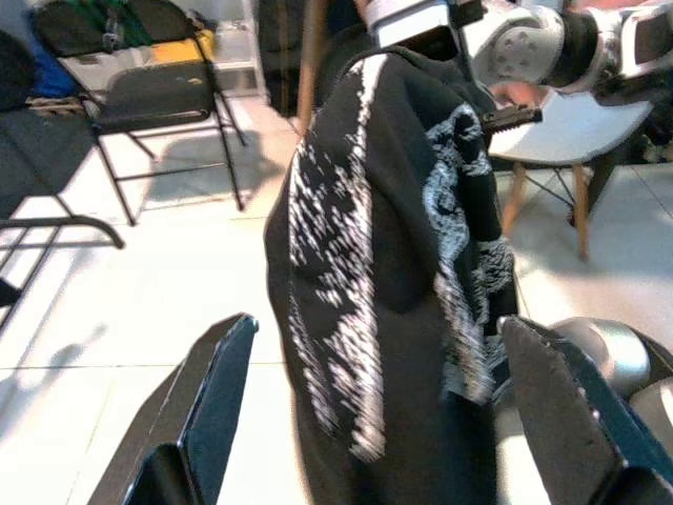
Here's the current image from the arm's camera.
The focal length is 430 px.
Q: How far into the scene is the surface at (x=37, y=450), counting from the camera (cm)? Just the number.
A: 90.9
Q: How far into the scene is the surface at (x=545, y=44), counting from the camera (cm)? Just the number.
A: 31.1
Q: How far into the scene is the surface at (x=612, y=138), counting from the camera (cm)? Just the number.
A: 86.0
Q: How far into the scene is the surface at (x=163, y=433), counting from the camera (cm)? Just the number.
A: 6.9
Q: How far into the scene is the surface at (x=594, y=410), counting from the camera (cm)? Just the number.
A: 7.3
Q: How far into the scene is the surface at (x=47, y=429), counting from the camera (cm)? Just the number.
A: 93.0
